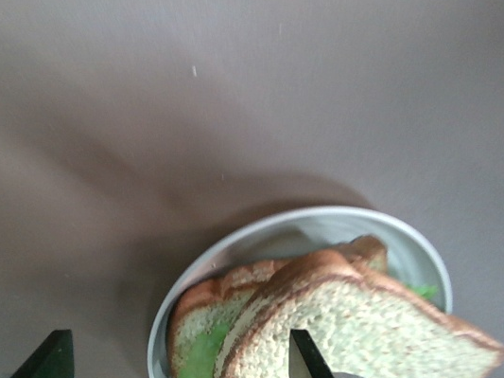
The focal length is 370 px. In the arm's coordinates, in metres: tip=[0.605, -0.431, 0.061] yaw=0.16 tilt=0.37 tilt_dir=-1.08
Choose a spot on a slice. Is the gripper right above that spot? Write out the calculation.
Slice: pixel (373, 329)
Where the gripper would land: (174, 252)
Gap right in the picture ≈ 0.093 m
Gap up in the picture ≈ -0.009 m
Picture right, in the arm's axes = (cos(yaw), sin(yaw)) = (cos(0.16), sin(0.16)) = (0.987, 0.159)
Picture up, in the arm's axes = (-sin(yaw), cos(yaw)) = (-0.159, 0.987)
Move = gap right × picture right + gap up × picture up = 0.093 × (0.987, 0.159) + (-0.009) × (-0.159, 0.987) = (0.093, 0.006) m
New position = tip + move = (0.605, -0.431) + (0.093, 0.006) = (0.698, -0.425) m
Distance to move = √(0.093² + 0.006²) = 0.093 m
Lined up (within 0.02 m)? 0.093 ≥ 0.02, so no
